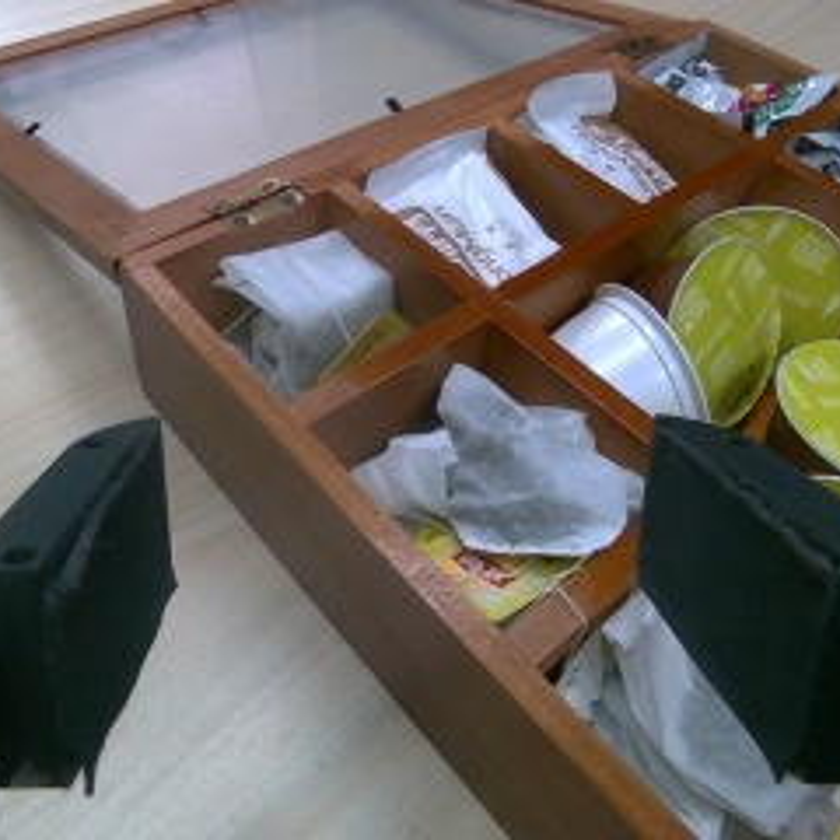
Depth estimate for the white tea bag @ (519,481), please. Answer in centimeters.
15.5 cm

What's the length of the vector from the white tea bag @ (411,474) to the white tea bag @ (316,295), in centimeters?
5.3 cm

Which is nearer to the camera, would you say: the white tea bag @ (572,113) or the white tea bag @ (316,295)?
the white tea bag @ (316,295)

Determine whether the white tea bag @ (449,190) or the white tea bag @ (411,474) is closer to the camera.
the white tea bag @ (411,474)

